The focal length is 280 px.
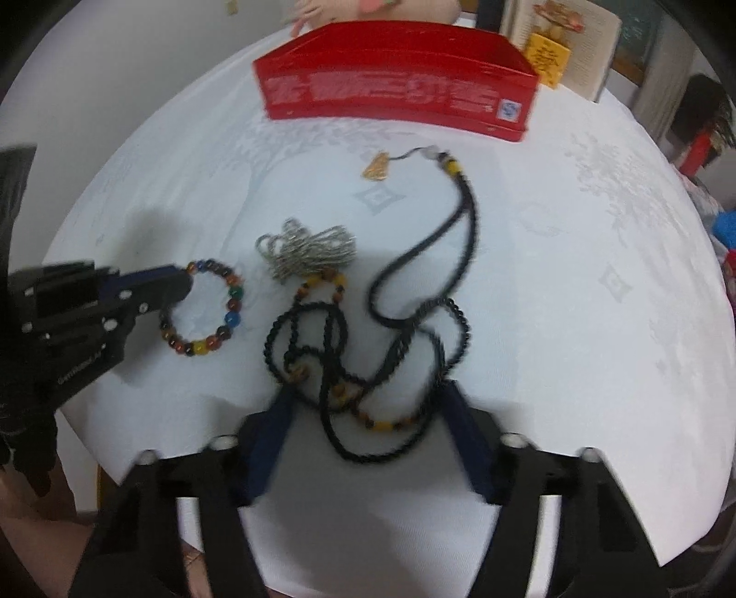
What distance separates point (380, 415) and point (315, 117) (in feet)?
0.827

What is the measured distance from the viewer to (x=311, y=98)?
19.4 cm

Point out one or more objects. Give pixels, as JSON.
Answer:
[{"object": "black bead necklace", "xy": [331, 322]}, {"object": "open book", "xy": [584, 41]}]

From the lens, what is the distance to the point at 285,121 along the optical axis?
0.216 m

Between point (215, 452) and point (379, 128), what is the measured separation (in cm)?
24.1

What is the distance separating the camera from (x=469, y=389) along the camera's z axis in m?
0.116

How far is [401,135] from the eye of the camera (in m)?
0.192

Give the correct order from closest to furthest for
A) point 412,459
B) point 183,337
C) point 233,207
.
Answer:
point 412,459 → point 183,337 → point 233,207

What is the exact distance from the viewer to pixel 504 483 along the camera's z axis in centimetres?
6.2

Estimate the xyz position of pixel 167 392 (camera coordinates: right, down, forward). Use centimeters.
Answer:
(-11.2, 4.4, 12.5)

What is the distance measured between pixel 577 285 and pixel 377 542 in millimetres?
169

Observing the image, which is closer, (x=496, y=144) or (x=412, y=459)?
(x=412, y=459)

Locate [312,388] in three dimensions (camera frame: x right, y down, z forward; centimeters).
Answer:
(-2.5, 3.3, 12.2)

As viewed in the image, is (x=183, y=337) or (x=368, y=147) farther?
(x=368, y=147)

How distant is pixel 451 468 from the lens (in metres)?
0.103

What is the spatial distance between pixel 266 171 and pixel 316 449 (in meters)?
0.190

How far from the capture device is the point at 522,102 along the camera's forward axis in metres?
0.149

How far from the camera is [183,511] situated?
0.098m
